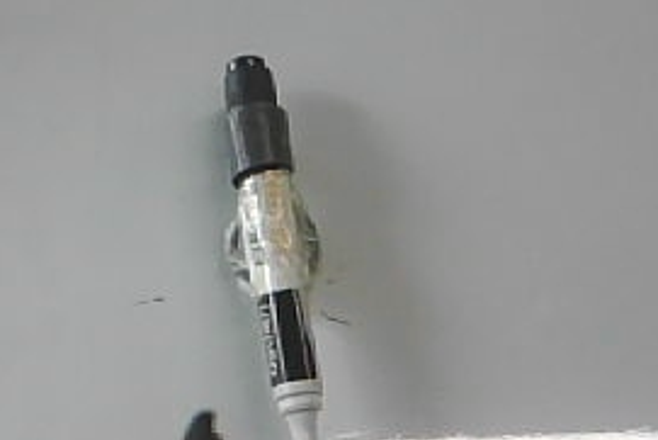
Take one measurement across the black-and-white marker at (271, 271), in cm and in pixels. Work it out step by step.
True size ~ 2.6 cm
Endpoints: (234, 272), (319, 270)
Size in the image = sqrt((319 - 234)**2 + (272 - 270)**2) = 85 px
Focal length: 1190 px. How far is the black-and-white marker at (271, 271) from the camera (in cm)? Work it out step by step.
Distance = focal length * true size / size in the image = 1190 * 2.6 / 85 = 36.4 cm
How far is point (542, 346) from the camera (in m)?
0.379
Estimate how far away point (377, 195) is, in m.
0.391
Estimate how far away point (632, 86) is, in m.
0.394
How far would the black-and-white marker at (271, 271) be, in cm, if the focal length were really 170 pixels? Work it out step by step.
Distance = focal length * true size / size in the image = 170 * 2.6 / 85 = 5.2 cm
